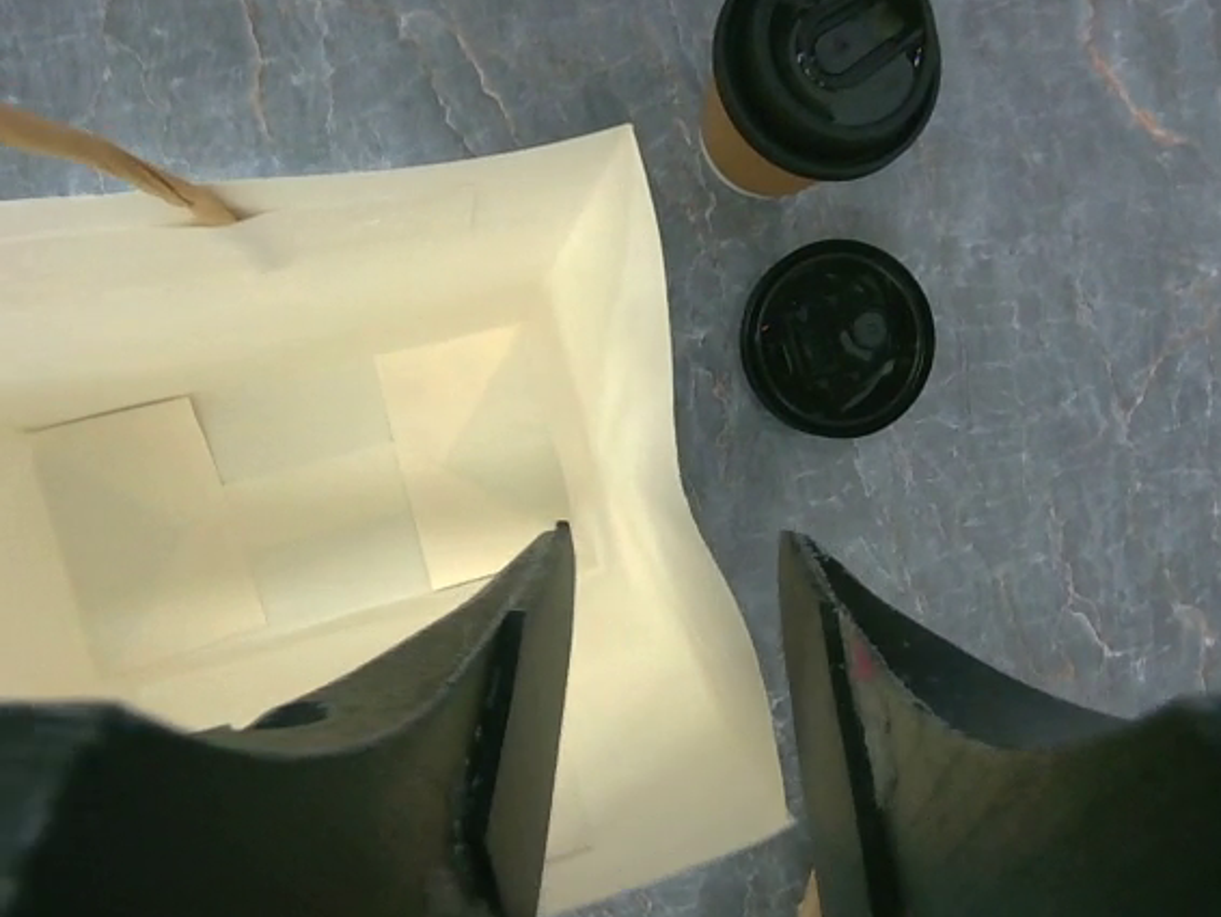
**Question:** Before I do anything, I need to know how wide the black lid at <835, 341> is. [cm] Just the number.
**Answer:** 9.0

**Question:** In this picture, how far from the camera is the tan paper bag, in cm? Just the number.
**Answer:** 36.4

